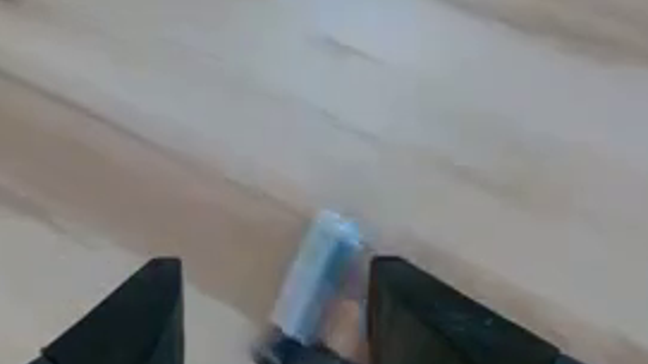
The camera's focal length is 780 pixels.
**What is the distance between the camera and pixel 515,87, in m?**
Close to 0.235 metres.

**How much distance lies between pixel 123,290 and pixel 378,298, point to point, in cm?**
3.2 centimetres

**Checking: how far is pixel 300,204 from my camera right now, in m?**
I'd estimate 0.240 metres.

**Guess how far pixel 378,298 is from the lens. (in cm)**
It's roughly 10.1 centimetres from the lens.

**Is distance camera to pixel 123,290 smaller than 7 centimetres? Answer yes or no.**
No.

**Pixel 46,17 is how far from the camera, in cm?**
Its depth is about 25.4 centimetres.

